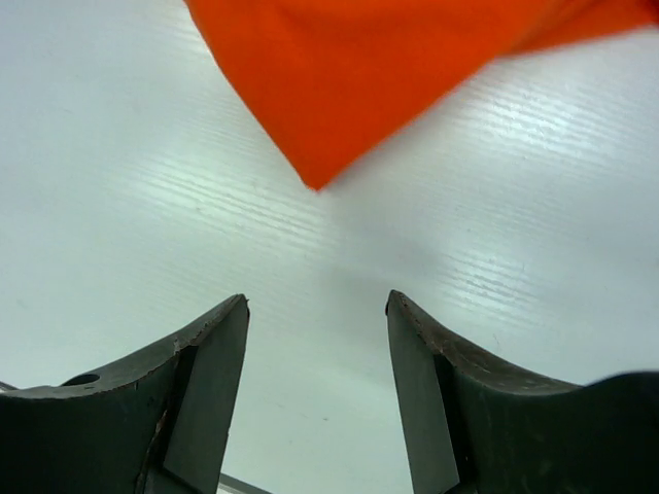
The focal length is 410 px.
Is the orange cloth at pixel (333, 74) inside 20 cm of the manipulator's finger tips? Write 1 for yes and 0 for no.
1

